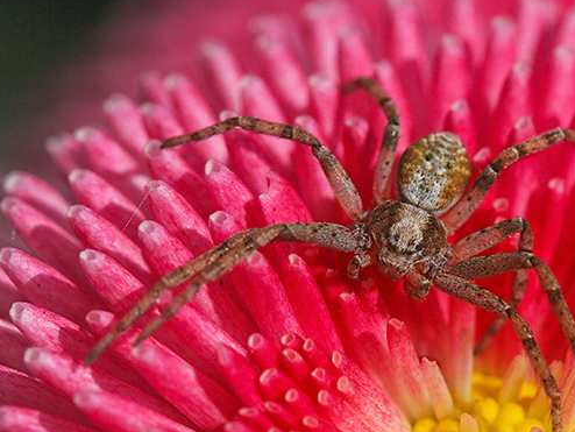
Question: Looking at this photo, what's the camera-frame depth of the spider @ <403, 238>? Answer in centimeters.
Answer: The camera is 4.1 cm from the spider @ <403, 238>.

